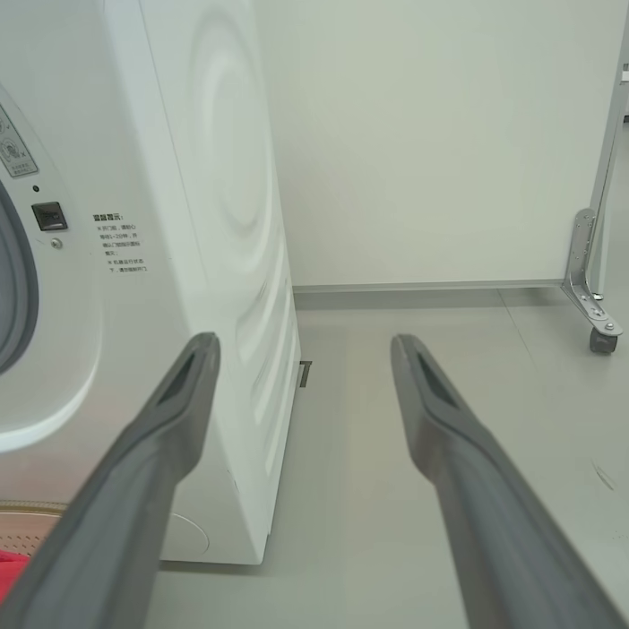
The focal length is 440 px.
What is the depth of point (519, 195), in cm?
82.8
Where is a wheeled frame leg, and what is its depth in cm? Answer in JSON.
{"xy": [605, 327], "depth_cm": 78.8}
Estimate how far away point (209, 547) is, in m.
0.508
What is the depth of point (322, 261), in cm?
95.8
